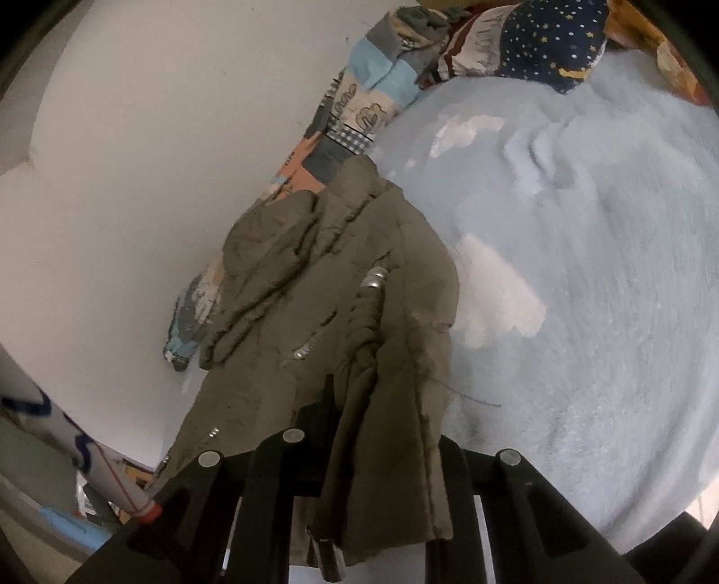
[request] If I'm looking through this camera, how far away is the surface at x=380, y=160? Give it in m.
[reply] It's roughly 0.522m from the lens.
[request] What's the straight distance from the sheet located at x=584, y=269 over to the surface at x=502, y=171? Give it in m.
[reply] Just about 0.143m.
[request] What depth would a depth sensor at the camera report for the surface at x=121, y=334? Give it in m.
[reply] Around 0.936m.
